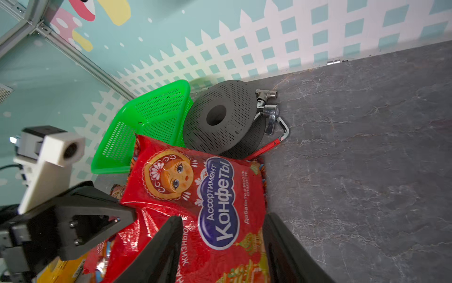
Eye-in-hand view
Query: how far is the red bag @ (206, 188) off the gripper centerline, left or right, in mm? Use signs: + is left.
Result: 27
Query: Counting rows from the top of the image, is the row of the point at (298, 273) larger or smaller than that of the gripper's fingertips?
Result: larger
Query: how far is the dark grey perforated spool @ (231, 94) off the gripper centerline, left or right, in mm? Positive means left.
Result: -18
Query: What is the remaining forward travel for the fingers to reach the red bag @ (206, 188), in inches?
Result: 4.8
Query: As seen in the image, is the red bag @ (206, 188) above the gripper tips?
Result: yes
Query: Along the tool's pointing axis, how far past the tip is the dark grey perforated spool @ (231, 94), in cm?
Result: 32.2
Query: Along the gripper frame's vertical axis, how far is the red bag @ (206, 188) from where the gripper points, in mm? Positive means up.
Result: -83
